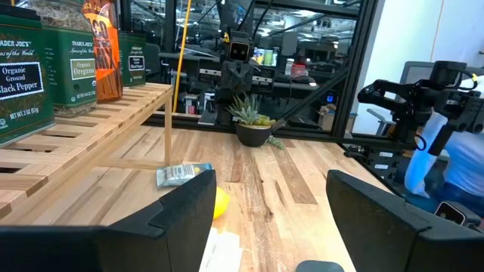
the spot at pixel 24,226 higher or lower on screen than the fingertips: lower
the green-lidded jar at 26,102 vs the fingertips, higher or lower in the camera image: higher
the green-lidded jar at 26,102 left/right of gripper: left
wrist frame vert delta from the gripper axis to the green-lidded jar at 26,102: up 2.2 centimeters
